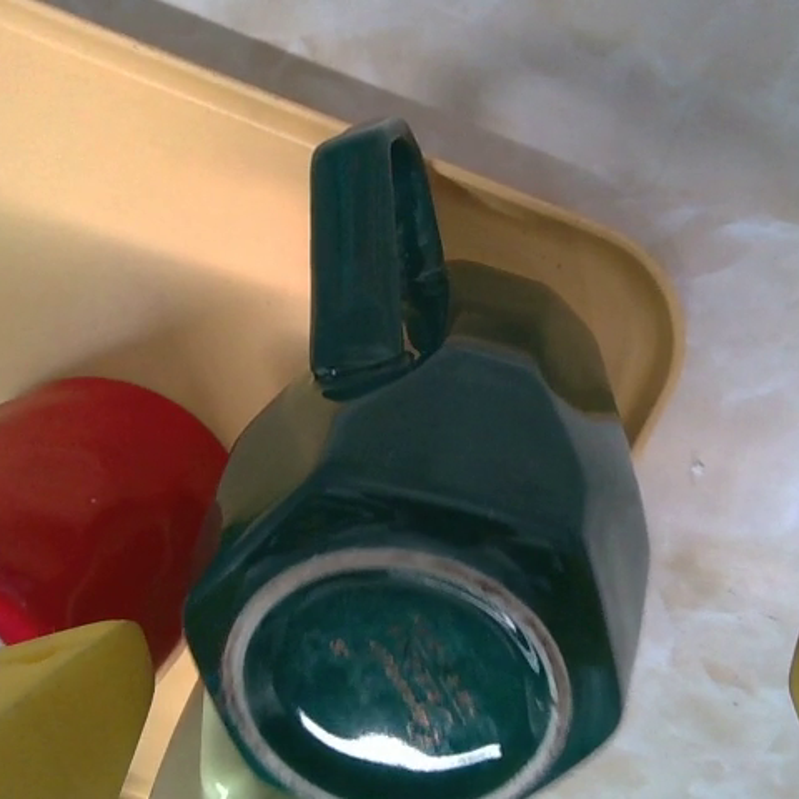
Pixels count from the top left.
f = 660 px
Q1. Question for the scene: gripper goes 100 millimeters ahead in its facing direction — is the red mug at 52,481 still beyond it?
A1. nope

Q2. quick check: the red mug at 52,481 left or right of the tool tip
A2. left

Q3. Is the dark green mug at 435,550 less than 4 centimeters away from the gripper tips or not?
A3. yep

